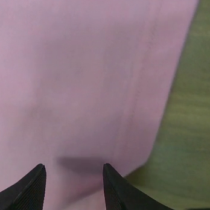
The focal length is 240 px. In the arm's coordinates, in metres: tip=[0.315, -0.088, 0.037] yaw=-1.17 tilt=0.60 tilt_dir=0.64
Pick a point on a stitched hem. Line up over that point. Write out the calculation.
Stitched hem: at (144, 107)
Spot straight below the gripper: (78, 158)
Offset right in the image ≈ 0.043 m
Offset up in the image ≈ 0.036 m
Image right, in the arm's axes = (cos(yaw), sin(yaw)) = (cos(-1.17), sin(-1.17)) = (0.390, -0.921)
Image up, in the arm's axes = (-sin(yaw), cos(yaw)) = (0.921, 0.390)
Move = offset right × image right + offset up × image up = 0.043 × (0.390, -0.921) + 0.036 × (0.921, 0.390) = (0.050, -0.026) m
Goal = tip + move = (0.315, -0.088) + (0.050, -0.026) = (0.365, -0.114) m
Length of the move = √(0.050² + (-0.026)²) = 0.056 m
Already lined up (within 0.02 m)? 0.056 ≥ 0.02, so no
